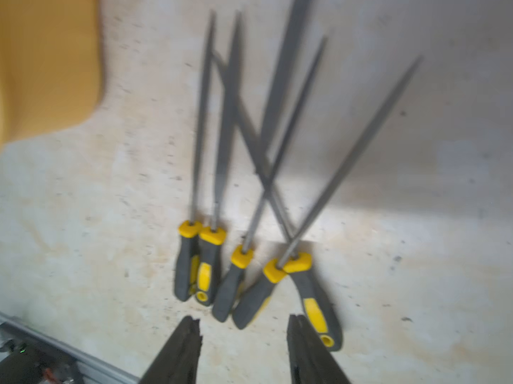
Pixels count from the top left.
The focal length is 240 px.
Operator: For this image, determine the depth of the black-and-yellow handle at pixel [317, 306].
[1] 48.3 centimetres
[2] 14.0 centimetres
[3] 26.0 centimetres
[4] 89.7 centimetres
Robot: 2
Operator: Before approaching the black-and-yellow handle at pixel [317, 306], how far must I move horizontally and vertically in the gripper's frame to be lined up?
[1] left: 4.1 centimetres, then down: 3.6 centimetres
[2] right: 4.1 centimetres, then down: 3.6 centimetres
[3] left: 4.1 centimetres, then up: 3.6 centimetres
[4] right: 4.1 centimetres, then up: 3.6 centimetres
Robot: 2
